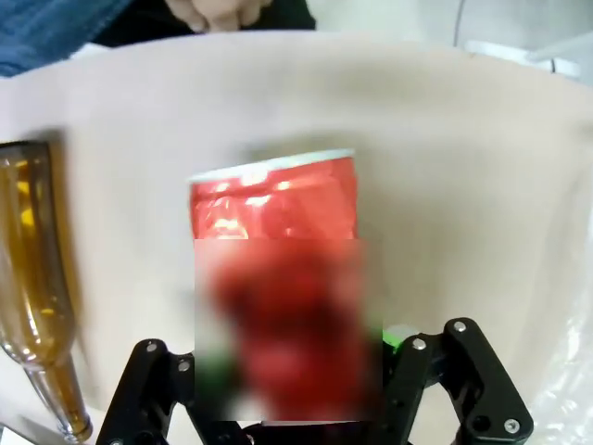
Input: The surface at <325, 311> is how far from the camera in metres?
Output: 0.099 meters
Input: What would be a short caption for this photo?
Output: Gripper above a crumpled red item
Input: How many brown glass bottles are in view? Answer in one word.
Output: One
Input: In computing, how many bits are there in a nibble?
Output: Four bits
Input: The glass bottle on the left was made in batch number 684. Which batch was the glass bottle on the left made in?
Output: The glass bottle was made in batch 684.
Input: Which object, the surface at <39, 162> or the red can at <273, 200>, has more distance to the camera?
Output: The surface at <39, 162>
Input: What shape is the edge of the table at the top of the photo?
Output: Curved
